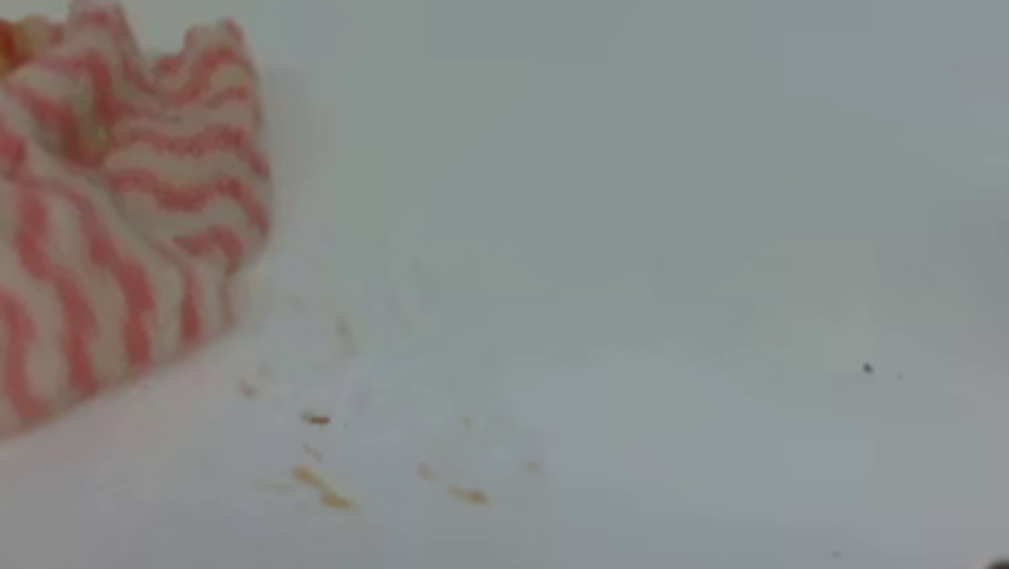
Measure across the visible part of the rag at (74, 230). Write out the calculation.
Actual size ≈ 7.0 cm
Edges: (1, 73), (141, 373)
Size in pixels = √((141 - 1)² + (373 - 73)²) = 331 px
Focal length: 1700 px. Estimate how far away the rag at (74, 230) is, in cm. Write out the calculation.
Distance from the camera = focal length · actual size / size in pixels = 1700 · 7.0 / 331 = 36.0 cm
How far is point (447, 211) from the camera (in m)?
0.40
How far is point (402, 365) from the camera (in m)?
0.36
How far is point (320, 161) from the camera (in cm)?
40.2
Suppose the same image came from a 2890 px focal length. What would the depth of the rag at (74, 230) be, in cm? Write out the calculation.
Distance from the camera = focal length · actual size / size in pixels = 2890 · 7.0 / 331 = 61.1 cm
